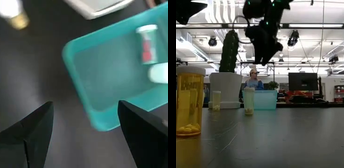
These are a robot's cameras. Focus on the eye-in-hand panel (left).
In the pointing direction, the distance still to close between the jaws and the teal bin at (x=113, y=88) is 14.6cm.
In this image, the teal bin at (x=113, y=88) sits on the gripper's right.
